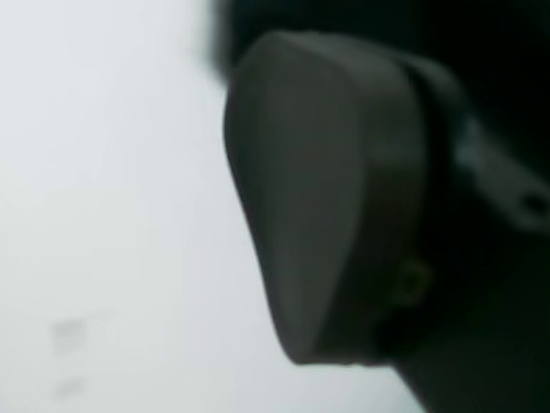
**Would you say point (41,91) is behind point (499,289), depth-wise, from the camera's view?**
Yep.

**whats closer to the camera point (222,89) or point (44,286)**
Point (44,286).

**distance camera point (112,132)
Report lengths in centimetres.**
Around 27.1 centimeters.

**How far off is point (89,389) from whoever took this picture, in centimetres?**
Around 22.6 centimeters.

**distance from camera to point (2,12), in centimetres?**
Around 29.3 centimeters.

